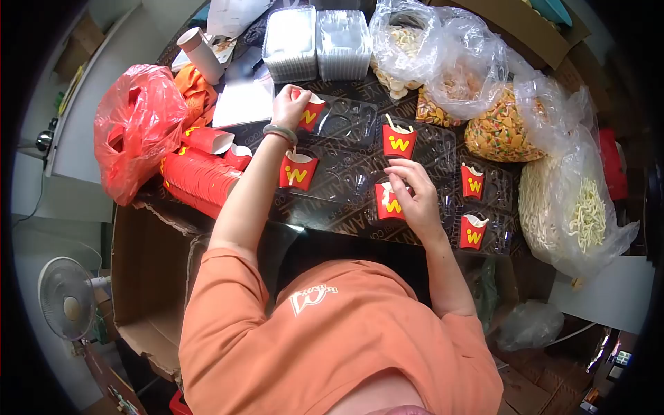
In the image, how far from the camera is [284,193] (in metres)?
0.453

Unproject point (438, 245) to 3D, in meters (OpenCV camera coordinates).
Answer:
(0.164, 0.055, 0.313)

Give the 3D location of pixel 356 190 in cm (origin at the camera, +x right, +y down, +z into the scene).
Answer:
(4.0, -4.6, 44.9)

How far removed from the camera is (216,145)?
0.420m

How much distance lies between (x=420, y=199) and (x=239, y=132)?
1.451ft

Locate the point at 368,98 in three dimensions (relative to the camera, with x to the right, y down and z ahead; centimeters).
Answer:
(7.8, -28.6, 47.7)

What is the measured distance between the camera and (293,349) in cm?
16.8

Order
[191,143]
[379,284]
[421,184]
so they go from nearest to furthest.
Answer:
1. [421,184]
2. [379,284]
3. [191,143]

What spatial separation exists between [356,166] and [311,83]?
262mm

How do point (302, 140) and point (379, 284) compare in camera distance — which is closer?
point (379, 284)

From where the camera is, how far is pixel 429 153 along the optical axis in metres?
0.466

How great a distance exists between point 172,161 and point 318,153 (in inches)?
14.49

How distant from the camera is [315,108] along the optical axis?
396mm

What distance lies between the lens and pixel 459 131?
0.475 m

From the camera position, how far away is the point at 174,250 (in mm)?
560

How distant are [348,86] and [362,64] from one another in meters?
0.085

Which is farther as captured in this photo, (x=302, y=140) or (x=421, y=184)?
(x=302, y=140)

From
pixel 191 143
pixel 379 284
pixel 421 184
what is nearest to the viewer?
pixel 421 184

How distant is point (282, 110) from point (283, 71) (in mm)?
177

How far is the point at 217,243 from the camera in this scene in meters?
0.286

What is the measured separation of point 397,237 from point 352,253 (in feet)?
1.087

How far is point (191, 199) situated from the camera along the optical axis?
418 millimetres
